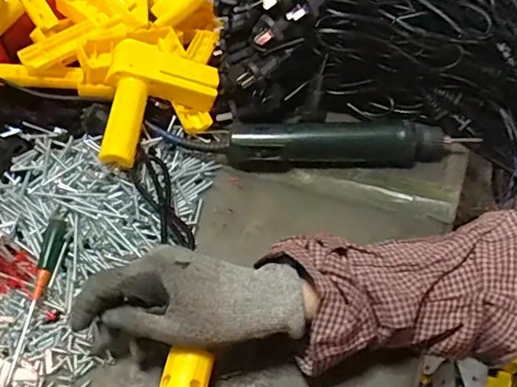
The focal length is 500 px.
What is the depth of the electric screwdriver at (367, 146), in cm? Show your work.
Opposite edges: (229, 140), (479, 141)
True span parallel to the image plane ≈ 25.6 cm
Span in the image = √((479 - 229)² + (141 - 140)²) = 250 px
Distance from the camera = focal length × true span / span in the image = 500 × 25.6 / 250 = 51.2 cm
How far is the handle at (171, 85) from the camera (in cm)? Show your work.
Opposite edges: (129, 38), (129, 168)
True span parallel to the image plane ≈ 13.1 cm
Span in the image = 168 - 38 = 130 px
Distance from the camera = focal length × true span / span in the image = 500 × 13.1 / 130 = 50.4 cm
